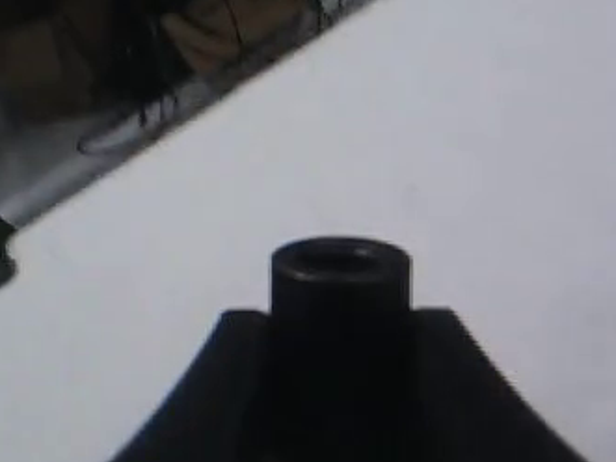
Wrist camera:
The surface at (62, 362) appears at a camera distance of 0.640 meters.
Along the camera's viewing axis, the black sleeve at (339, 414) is 0.109 meters out.
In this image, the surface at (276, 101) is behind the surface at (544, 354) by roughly 0.220 meters.
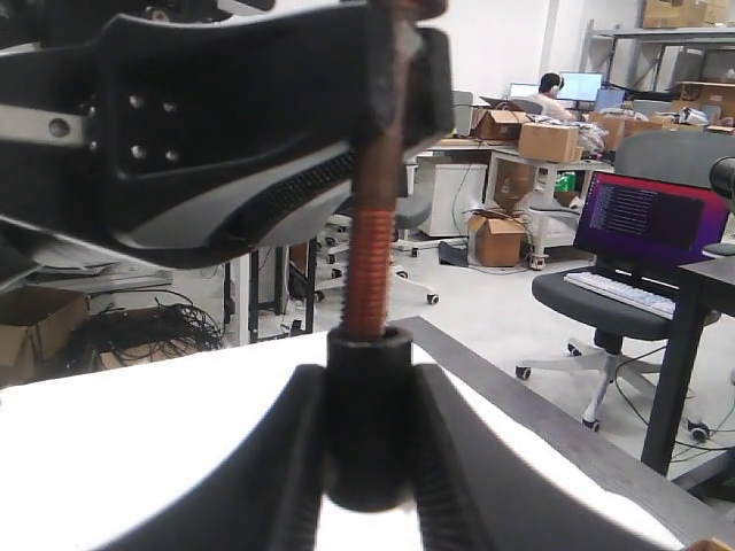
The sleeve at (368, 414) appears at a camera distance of 0.105 meters.
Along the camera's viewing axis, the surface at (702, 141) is 2.037 meters out.
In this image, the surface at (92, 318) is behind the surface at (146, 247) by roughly 1.949 meters.
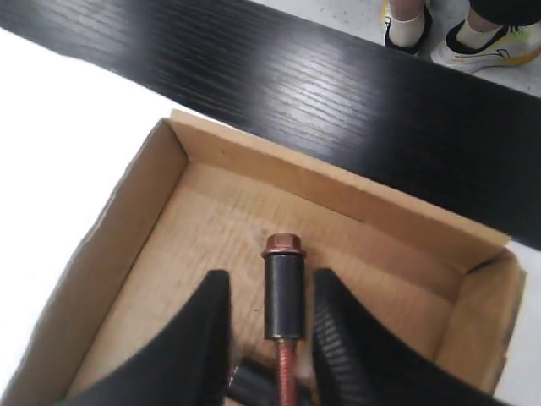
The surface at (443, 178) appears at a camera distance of 0.214 meters.
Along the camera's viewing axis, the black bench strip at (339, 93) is 0.235 meters out.
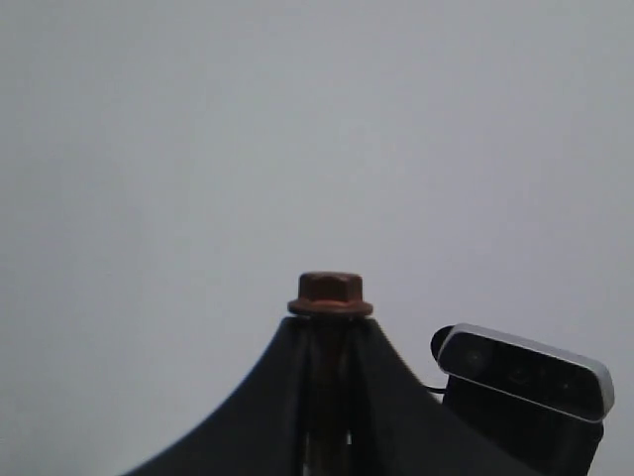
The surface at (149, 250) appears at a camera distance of 0.637 meters.
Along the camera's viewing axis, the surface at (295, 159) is 0.595 meters out.
